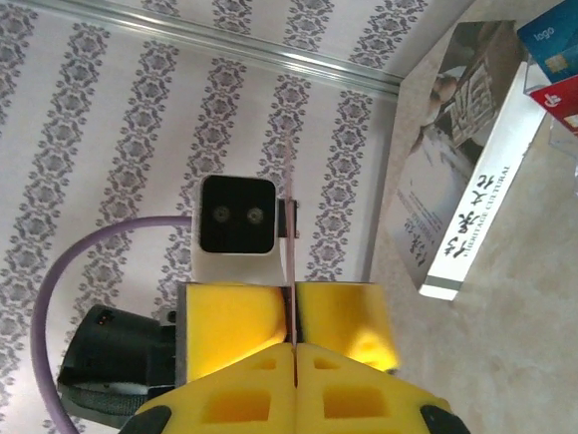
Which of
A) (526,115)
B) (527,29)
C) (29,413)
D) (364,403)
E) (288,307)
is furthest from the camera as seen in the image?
(29,413)

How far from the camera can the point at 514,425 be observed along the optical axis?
297 millimetres

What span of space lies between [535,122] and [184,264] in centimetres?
59.1

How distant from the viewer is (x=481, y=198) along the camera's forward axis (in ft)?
1.208

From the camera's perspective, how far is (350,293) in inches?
5.20

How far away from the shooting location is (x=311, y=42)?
738 millimetres

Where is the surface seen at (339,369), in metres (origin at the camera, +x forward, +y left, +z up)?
(0.076, -0.010, -0.030)

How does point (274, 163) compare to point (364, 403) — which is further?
point (274, 163)

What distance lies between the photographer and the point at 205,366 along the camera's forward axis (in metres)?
0.116

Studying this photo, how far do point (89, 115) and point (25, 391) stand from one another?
0.503 metres

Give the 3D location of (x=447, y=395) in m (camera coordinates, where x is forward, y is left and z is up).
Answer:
(0.391, -0.160, -0.180)

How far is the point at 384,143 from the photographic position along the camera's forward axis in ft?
2.626

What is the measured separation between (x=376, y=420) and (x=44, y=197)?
79.8cm

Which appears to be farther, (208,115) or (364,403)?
(208,115)

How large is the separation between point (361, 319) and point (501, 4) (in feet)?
1.549

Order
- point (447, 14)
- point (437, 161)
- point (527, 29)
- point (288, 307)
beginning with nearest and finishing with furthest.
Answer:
point (288, 307) → point (527, 29) → point (437, 161) → point (447, 14)

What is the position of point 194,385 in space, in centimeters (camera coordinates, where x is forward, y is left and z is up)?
(7.1, 1.7, -3.1)

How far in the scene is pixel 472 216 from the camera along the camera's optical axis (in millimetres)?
376

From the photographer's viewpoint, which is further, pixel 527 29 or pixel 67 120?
pixel 67 120

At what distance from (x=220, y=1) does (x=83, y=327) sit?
620 mm

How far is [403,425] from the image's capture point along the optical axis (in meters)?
0.059

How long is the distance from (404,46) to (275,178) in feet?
1.091

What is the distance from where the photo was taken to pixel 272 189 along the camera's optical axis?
8.54 inches
